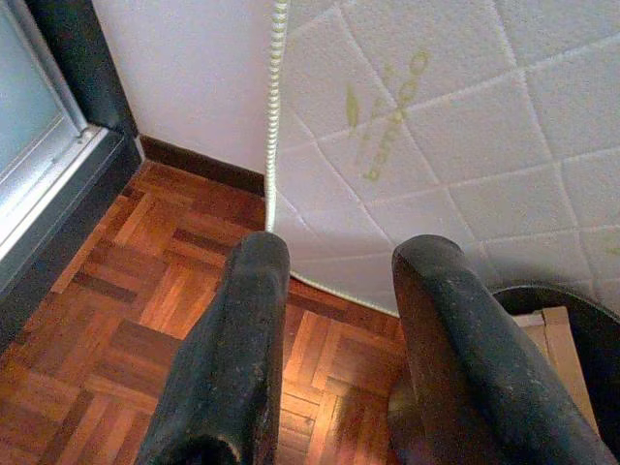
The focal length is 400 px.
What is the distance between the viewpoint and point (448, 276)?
7.6cm

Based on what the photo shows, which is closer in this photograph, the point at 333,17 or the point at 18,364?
the point at 333,17

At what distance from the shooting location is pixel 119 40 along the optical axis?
0.606 metres

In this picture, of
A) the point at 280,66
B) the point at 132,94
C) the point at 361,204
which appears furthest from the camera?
the point at 132,94

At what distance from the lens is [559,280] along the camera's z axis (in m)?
0.496

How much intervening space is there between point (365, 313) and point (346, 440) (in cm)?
21.8

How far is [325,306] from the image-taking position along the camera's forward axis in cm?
74.0

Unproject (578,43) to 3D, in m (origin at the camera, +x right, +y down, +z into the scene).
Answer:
(0.179, -0.127, 0.266)

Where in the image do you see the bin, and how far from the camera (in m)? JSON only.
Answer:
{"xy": [571, 319], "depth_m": 0.506}

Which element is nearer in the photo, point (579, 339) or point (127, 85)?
point (579, 339)

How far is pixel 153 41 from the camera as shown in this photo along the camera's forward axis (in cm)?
58.2

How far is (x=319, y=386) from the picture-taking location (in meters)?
0.674

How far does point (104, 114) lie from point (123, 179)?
136 mm

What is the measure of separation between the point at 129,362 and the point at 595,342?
0.692 meters

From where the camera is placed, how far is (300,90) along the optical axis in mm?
373

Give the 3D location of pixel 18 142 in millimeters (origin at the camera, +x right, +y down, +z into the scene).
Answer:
(-496, -147, 653)

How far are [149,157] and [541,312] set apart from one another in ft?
2.572

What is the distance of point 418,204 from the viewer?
45.6 centimetres
